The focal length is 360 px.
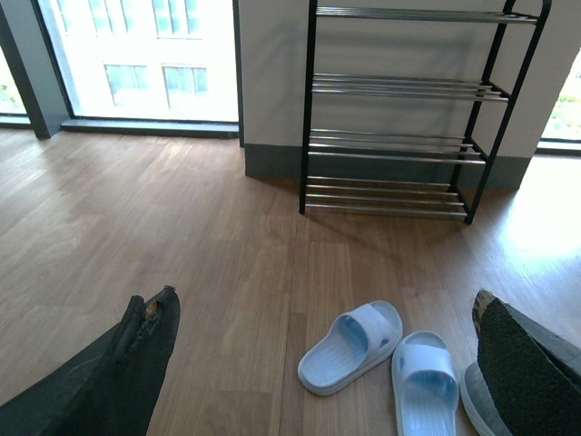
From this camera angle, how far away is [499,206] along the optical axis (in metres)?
1.085

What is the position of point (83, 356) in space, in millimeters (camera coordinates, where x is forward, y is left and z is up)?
(70, 41, -26)

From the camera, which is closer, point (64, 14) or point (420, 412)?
point (420, 412)

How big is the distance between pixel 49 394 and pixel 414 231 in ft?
3.255

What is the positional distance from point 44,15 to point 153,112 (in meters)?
0.559

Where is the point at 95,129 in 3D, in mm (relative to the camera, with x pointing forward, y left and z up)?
(1655, 892, 428)

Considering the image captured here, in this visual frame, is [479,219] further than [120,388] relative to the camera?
Yes

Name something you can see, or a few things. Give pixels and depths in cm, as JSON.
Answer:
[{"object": "wall", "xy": [273, 73], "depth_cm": 102.6}]

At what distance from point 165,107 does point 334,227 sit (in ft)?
4.103

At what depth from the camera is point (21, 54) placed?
4.732ft

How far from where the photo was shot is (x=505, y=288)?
31.61 inches

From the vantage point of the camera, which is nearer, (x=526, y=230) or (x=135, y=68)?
(x=526, y=230)

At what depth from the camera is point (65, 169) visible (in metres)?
1.327

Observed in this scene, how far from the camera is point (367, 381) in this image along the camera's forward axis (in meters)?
0.629

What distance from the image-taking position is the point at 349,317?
65.3cm

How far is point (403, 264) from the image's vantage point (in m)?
0.867

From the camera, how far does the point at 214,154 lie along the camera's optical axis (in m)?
1.438

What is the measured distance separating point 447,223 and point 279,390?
26.20 inches
